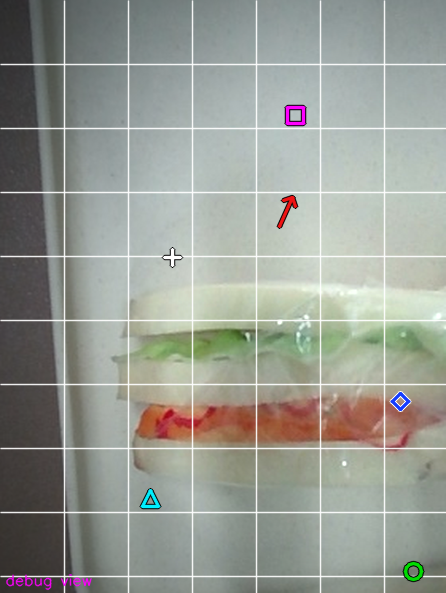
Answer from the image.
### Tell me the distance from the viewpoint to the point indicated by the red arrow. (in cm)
19.9 cm

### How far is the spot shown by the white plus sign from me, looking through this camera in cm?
19.5 cm

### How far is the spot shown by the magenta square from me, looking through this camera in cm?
20.0 cm

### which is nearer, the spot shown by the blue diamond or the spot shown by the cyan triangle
The spot shown by the blue diamond

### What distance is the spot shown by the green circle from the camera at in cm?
20.4 cm

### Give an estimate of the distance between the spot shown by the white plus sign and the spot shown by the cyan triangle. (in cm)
7.5 cm

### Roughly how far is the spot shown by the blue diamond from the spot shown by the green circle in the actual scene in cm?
12.0 cm

